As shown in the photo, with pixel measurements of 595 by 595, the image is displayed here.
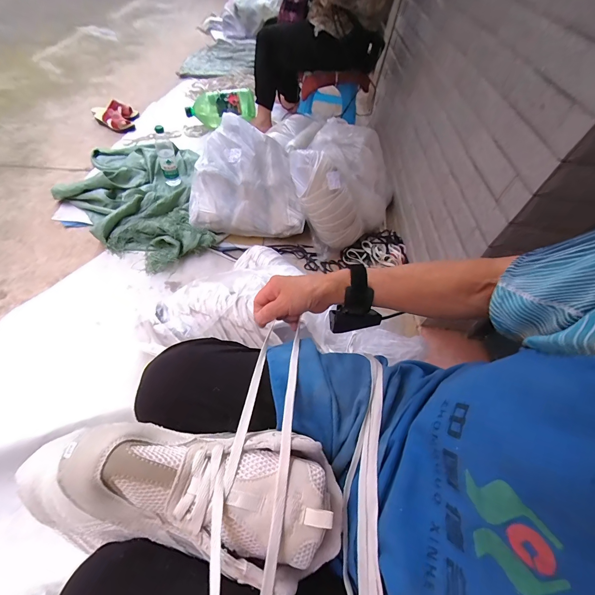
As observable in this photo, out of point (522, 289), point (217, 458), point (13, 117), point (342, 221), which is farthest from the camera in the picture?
point (13, 117)

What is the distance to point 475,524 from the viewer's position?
0.22 m

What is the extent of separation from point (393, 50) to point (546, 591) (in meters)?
2.28

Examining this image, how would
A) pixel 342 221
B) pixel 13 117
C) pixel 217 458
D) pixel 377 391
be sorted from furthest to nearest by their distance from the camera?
pixel 13 117 → pixel 342 221 → pixel 377 391 → pixel 217 458

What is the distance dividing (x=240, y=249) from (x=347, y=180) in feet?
1.43

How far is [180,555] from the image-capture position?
24.1 centimetres

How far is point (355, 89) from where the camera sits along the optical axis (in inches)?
59.12

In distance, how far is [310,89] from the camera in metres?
1.51

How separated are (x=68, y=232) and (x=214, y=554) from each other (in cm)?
123.7

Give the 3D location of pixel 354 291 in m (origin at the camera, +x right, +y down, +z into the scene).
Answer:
(0.071, -0.008, 0.370)

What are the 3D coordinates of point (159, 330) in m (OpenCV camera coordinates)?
(-0.335, 0.080, 0.722)

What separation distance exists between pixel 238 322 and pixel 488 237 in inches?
23.53

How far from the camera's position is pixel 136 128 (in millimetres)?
1603

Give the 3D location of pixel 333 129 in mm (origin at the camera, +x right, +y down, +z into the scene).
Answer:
(127, -591, 1047)

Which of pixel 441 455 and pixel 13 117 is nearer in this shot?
pixel 441 455

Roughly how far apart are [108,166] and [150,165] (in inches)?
8.62

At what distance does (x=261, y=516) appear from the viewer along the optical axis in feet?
0.72

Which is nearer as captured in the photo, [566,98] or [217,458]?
[217,458]

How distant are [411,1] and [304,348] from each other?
2.04 m

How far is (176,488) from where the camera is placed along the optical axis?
0.718 ft

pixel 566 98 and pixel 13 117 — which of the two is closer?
pixel 566 98

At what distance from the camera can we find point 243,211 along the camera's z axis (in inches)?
40.23

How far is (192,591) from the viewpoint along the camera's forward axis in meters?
0.22
